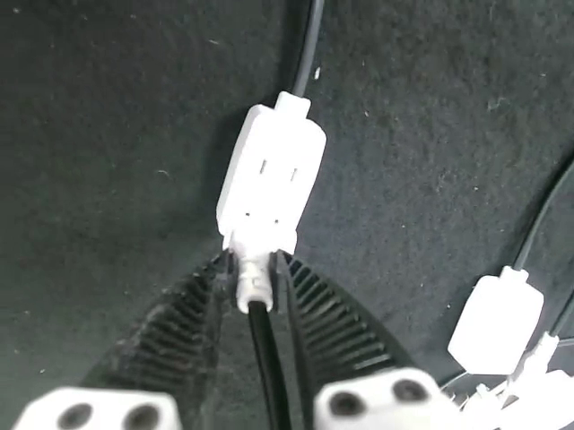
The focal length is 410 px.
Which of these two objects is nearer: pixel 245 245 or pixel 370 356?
pixel 370 356

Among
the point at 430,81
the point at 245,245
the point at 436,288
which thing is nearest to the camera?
the point at 245,245

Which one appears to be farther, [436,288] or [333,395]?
[436,288]

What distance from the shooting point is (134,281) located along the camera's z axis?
0.575 ft

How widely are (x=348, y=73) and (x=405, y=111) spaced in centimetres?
2.9

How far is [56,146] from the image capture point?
5.77 inches

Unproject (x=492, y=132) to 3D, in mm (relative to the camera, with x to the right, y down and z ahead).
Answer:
(89, -33, 174)

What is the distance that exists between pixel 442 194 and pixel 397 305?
62mm

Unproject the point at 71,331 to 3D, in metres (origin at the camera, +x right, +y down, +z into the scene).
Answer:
(-0.093, 0.054, 0.180)

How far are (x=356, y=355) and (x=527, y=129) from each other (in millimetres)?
142

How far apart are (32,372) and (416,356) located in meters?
0.193

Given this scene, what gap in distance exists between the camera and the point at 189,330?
95mm

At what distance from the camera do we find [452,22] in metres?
0.152

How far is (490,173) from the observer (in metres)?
0.183

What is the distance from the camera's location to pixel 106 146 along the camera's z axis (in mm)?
150

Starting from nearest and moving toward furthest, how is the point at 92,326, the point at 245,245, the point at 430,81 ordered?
the point at 245,245, the point at 430,81, the point at 92,326

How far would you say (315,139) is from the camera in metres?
0.144

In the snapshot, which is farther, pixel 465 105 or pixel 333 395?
pixel 465 105

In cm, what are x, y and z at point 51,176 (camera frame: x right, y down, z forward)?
(-8.5, -1.2, 15.1)

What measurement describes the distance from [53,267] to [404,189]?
0.494 feet

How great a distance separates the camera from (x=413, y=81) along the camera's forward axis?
0.159m

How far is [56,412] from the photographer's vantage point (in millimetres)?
71
